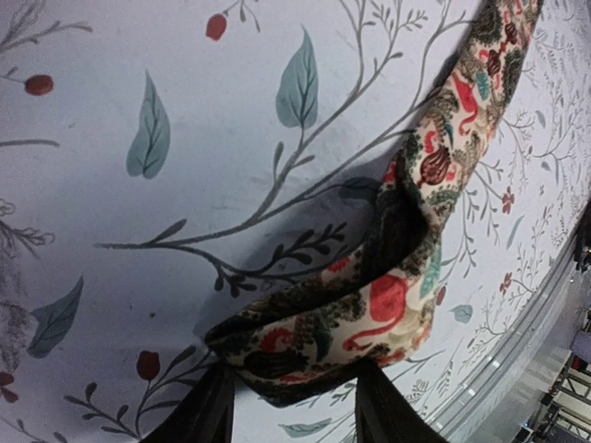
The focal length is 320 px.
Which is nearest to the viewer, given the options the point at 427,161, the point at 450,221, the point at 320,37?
the point at 320,37

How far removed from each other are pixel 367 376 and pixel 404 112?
0.09 m

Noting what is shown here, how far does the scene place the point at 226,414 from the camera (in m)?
0.09

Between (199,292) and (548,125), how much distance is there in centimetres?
26.7

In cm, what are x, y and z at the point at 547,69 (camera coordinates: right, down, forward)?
(20.4, -11.8, 17.6)

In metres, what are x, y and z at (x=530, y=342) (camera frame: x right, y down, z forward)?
(0.257, 0.136, 0.255)

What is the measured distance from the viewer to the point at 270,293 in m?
0.10

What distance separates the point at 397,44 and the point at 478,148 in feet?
0.20

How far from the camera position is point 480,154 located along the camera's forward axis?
0.423ft

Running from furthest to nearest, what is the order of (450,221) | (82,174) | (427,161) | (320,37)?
(450,221)
(427,161)
(320,37)
(82,174)

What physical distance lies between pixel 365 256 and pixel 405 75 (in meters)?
0.07

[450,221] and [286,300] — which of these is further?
[450,221]

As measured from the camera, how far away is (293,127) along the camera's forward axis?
3.54 inches

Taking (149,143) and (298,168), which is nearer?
(149,143)

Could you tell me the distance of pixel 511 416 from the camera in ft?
1.08

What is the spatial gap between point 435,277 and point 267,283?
0.172 feet

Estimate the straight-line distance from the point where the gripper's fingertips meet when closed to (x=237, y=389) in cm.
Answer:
2.2

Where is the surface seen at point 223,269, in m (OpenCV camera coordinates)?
(-0.020, 0.015, 0.088)

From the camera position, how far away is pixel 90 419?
0.07 m

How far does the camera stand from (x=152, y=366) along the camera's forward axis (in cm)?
8.3

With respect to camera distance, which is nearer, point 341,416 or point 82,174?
point 82,174

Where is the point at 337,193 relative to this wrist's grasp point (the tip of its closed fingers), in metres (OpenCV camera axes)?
(0.014, -0.060, 0.007)

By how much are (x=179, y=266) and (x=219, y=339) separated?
1.00 inches

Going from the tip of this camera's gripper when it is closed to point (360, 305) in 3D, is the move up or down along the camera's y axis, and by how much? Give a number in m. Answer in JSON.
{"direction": "up", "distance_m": 0.027}

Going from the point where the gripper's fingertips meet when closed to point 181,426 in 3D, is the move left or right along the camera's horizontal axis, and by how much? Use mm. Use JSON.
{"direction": "left", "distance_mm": 26}

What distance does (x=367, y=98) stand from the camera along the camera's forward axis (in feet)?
0.33

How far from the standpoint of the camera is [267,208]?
9.1 cm
